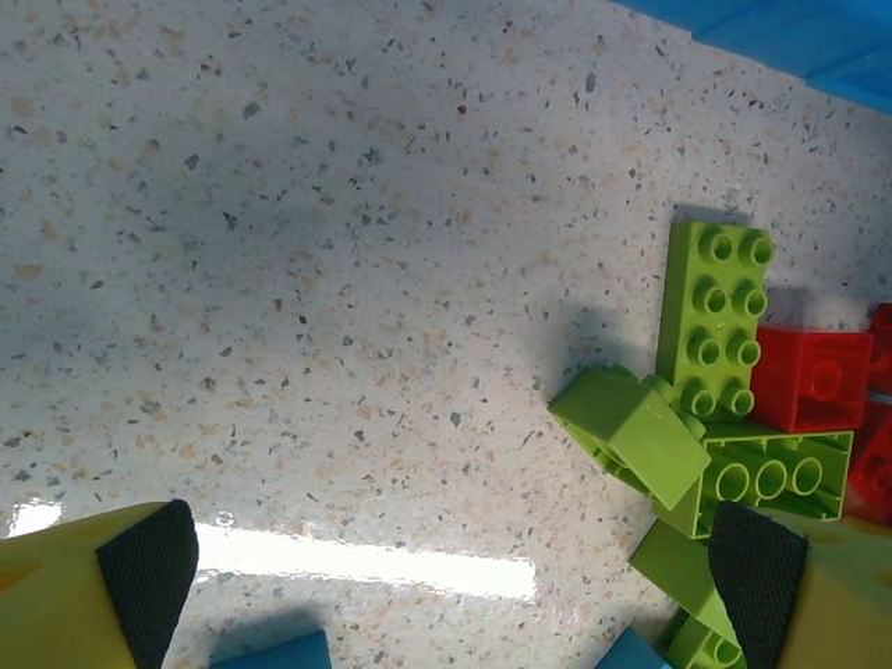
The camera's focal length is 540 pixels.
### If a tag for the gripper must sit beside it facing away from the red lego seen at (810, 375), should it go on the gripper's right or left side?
Left

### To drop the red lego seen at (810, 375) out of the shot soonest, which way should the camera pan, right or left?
Left

